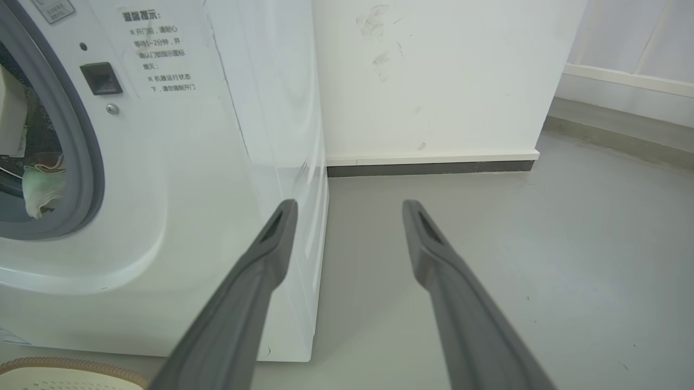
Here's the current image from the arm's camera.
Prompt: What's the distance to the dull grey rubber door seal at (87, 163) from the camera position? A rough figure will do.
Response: 23cm

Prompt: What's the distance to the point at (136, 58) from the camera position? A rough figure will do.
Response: 16cm

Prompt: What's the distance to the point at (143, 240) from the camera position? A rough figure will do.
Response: 29cm

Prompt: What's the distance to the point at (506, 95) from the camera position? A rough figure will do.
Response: 76cm

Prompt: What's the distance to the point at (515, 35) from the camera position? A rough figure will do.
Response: 67cm

